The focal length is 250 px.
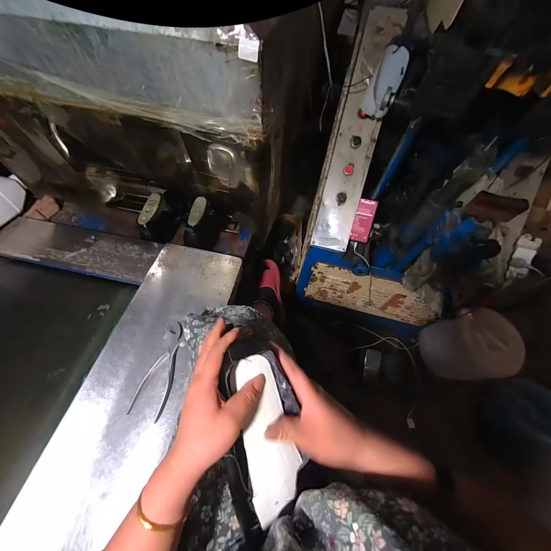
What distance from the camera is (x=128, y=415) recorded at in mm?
474

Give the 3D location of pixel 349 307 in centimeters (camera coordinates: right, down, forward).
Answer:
(34.8, 14.9, 115.6)

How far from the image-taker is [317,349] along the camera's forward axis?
3.798 ft

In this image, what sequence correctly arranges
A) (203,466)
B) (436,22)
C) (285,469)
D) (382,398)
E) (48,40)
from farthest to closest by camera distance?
(382,398), (436,22), (48,40), (285,469), (203,466)

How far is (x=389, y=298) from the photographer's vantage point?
3.331ft

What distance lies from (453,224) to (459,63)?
1.103ft

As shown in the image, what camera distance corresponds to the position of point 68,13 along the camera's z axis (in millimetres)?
378

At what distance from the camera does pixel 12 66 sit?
473 millimetres

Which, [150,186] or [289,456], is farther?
[150,186]

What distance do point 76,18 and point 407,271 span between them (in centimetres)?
99.2

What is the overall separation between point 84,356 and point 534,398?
1720mm

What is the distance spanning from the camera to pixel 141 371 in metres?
0.51

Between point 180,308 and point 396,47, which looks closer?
point 180,308

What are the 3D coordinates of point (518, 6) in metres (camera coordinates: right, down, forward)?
(0.444, -0.491, 0.449)

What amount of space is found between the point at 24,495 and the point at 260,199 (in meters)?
0.72

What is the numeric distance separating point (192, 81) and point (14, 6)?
280 mm

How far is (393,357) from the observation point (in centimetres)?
126.9

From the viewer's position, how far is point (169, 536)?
0.24 metres

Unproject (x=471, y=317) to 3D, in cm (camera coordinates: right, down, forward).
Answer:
(86.7, 18.5, 108.8)

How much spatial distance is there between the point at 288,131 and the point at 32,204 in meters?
0.89

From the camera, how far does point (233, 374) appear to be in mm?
297

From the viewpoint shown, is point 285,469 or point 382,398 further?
point 382,398

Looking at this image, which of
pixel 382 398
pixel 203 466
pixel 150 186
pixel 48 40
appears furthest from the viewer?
pixel 382 398
